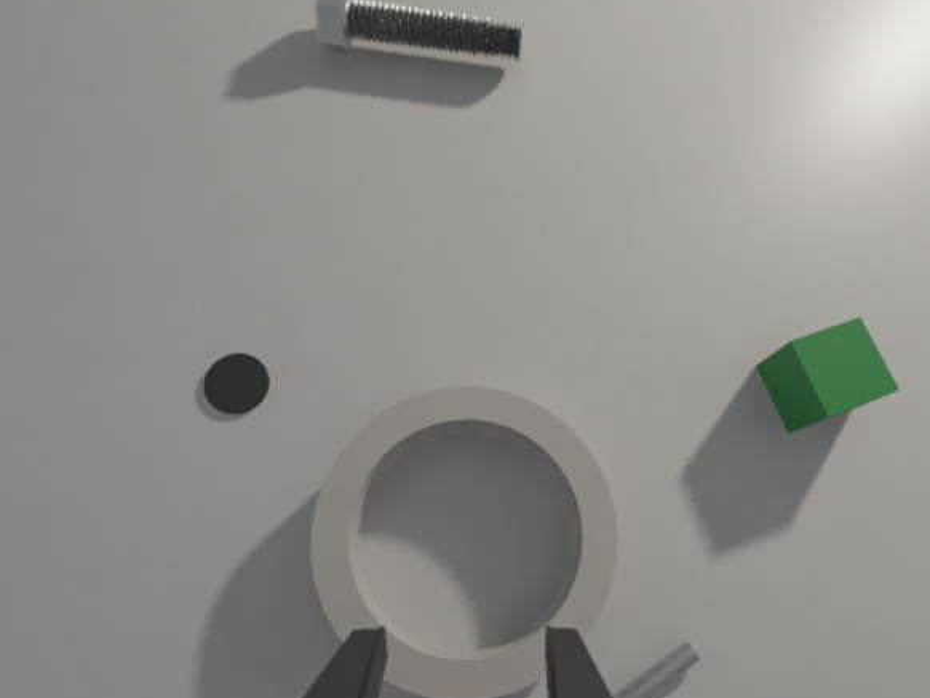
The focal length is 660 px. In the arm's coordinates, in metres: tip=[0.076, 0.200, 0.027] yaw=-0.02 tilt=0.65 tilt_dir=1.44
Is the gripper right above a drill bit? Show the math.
Drill bit: pixel (649, 682)
Where the gripper would land if lowered straight down: (464, 608)
Gap right in the image ≈ 0.061 m
Gap up in the image ≈ -0.024 m
Image right, in the arm's axes = (cos(yaw), sin(yaw)) = (cos(-0.02), sin(-0.02)) = (1.000, -0.020)
Image up, in the arm's axes = (-sin(yaw), cos(yaw)) = (0.020, 1.000)
Move = gap right × image right + gap up × image up = 0.061 × (1.000, -0.020) + (-0.024) × (0.020, 1.000) = (0.061, -0.025) m
New position = tip + move = (0.076, 0.200) + (0.061, -0.025) = (0.137, 0.175) m
Length of the move = √(0.061² + (-0.025)²) = 0.066 m
Lined up (within 0.02 m)? 0.066 ≥ 0.02, so no
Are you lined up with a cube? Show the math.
Cube: pixel (825, 374)
Where the gripper would land if lowered straight down: (464, 608)
Gap right in the image ≈ 0.125 m
Gap up in the image ≈ 0.079 m
Image right, in the arm's axes = (cos(yaw), sin(yaw)) = (cos(-0.02), sin(-0.02)) = (1.000, -0.020)
Image up, in the arm's axes = (-sin(yaw), cos(yaw)) = (0.020, 1.000)
Move = gap right × image right + gap up × image up = 0.125 × (1.000, -0.020) + 0.079 × (0.020, 1.000) = (0.127, 0.076) m
New position = tip + move = (0.076, 0.200) + (0.127, 0.076) = (0.203, 0.276) m
Length of the move = √(0.127² + 0.076²) = 0.148 m
Lined up (within 0.02 m)? 0.148 ≥ 0.02, so no
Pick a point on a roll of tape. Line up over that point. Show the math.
Roll of tape: pixel (365, 475)
Where the gripper would land if lowered straight down: (464, 608)
Gap right in the image ≈ -0.034 m
Gap up in the image ≈ 0.043 m
Image right, in the arm's axes = (cos(yaw), sin(yaw)) = (cos(-0.02), sin(-0.02)) = (1.000, -0.020)
Image up, in the arm's axes = (-sin(yaw), cos(yaw)) = (0.020, 1.000)
Move = gap right × image right + gap up × image up = -0.034 × (1.000, -0.020) + 0.043 × (0.020, 1.000) = (-0.033, 0.044) m
New position = tip + move = (0.076, 0.200) + (-0.033, 0.044) = (0.043, 0.244) m
Length of the move = √((-0.033)² + 0.044²) = 0.055 m
Lined up already (within 0.02 m)? 0.055 ≥ 0.02, so no
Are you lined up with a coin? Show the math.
Coin: pixel (237, 384)
Where the gripper would land if lowered straight down: (464, 608)
Gap right in the image ≈ -0.086 m
Gap up in the image ≈ 0.080 m
Image right, in the arm's axes = (cos(yaw), sin(yaw)) = (cos(-0.02), sin(-0.02)) = (1.000, -0.020)
Image up, in the arm's axes = (-sin(yaw), cos(yaw)) = (0.020, 1.000)
Move = gap right × image right + gap up × image up = -0.086 × (1.000, -0.020) + 0.080 × (0.020, 1.000) = (-0.084, 0.082) m
New position = tip + move = (0.076, 0.200) + (-0.084, 0.082) = (-0.008, 0.282) m
Length of the move = √((-0.084)² + 0.082²) = 0.117 m
Lined up (within 0.02 m)? 0.117 ≥ 0.02, so no
